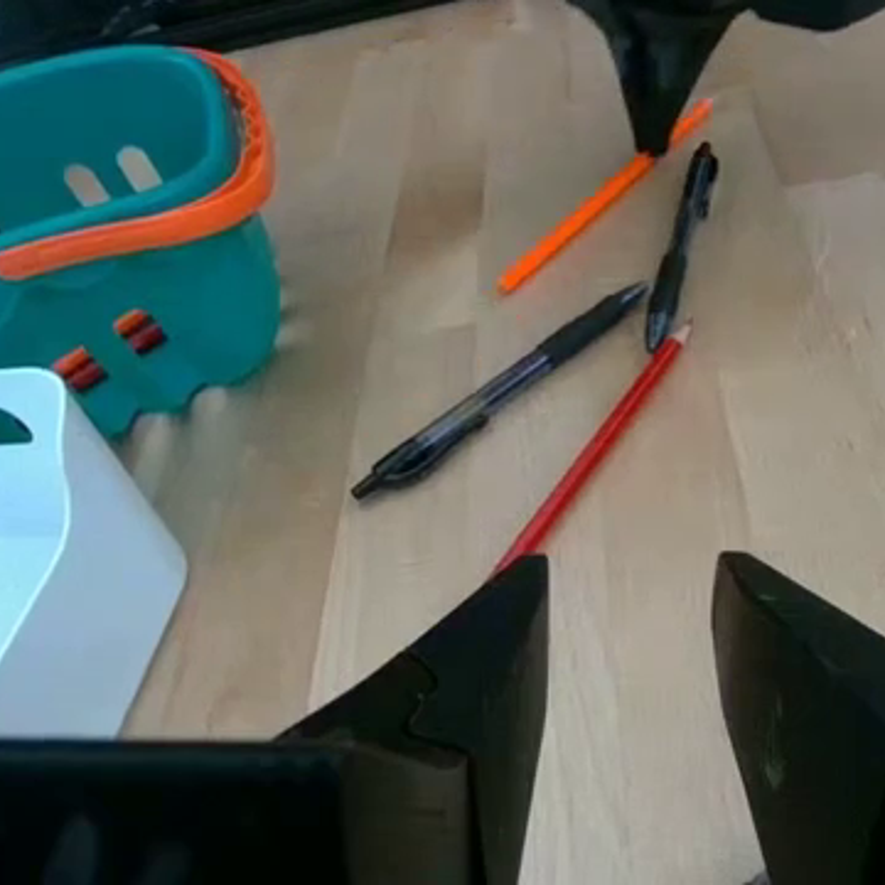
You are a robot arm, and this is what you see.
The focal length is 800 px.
**Question:** Turn the image a quarter turn anticlockwise: which of the black pen at (706,163) or the red pencil at (650,377) is then nearer the right-hand edge?
**Answer:** The red pencil.

**Question:** With y growing downward, would a filter keeping objects whose y is smaller than the y of the orange pencil at (623,180) keep the red pencil at (650,377)?
**Answer:** No.

**Question:** Which edge of the image, right or left, is the black pen at (706,163) closer to than the gripper is?
**Answer:** Right.

